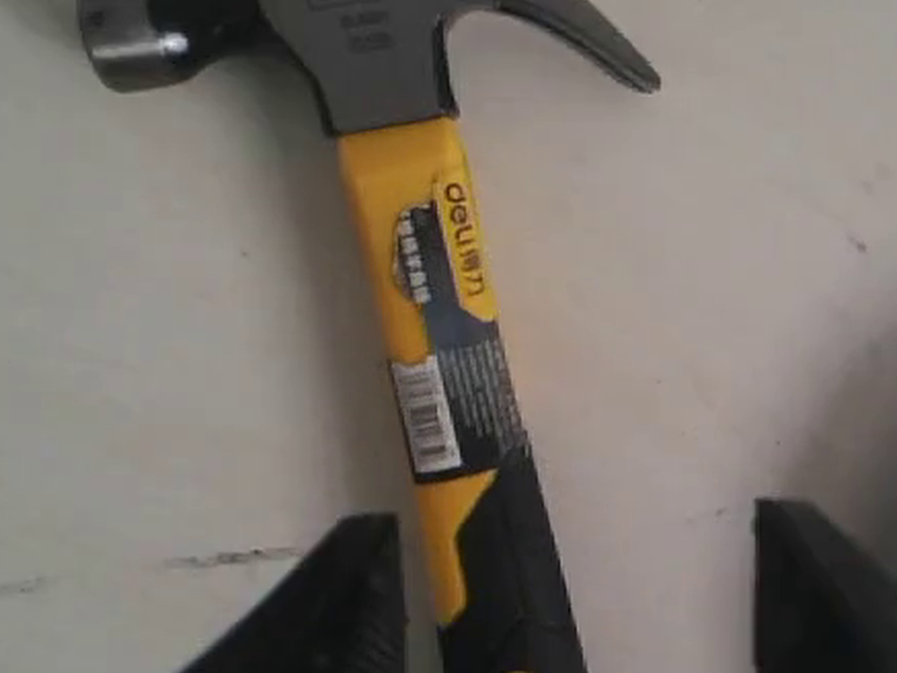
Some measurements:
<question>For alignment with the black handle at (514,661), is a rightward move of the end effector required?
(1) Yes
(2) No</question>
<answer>2</answer>
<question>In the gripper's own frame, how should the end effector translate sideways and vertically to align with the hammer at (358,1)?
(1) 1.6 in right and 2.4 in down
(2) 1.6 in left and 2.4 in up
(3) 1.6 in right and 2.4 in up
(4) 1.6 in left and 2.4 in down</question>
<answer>2</answer>
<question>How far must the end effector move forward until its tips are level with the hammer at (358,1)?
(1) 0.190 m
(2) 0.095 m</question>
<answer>2</answer>
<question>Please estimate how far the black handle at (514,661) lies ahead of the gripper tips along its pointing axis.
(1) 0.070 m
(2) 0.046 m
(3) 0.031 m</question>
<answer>1</answer>
